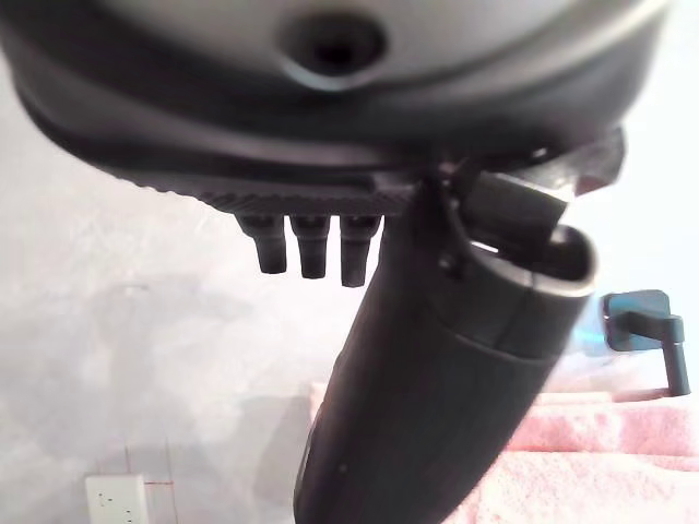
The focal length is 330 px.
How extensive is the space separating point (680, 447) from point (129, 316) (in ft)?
2.096

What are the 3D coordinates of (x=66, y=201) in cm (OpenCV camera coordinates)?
(-41.3, -10.6, 47.2)

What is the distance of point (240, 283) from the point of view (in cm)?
43.3

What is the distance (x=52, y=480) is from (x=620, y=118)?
31.51 inches

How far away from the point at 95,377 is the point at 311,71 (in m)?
0.609

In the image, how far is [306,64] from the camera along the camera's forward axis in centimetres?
5.2

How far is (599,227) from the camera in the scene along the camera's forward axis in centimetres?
35.0

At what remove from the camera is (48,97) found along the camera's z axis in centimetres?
7.1

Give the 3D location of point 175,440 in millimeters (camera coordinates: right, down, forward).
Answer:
(-256, 240, 476)

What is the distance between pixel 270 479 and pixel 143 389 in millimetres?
224

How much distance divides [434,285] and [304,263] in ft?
0.398

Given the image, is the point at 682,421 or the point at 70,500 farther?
the point at 70,500

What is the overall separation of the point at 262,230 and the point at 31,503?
76.8 centimetres

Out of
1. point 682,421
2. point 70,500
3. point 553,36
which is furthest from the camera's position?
point 70,500

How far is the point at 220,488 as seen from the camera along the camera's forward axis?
0.469 m

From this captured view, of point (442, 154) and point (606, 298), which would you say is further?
point (606, 298)

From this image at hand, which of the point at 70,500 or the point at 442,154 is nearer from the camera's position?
the point at 442,154

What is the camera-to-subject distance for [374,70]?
0.165 ft

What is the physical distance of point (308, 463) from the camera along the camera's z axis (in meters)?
0.116

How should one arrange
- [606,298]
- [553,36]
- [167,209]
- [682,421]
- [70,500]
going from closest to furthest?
[553,36], [682,421], [606,298], [167,209], [70,500]

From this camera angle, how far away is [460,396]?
0.065m

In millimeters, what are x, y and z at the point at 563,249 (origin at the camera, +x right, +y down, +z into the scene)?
(37, -4, 58)

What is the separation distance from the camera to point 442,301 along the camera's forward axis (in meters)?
0.061
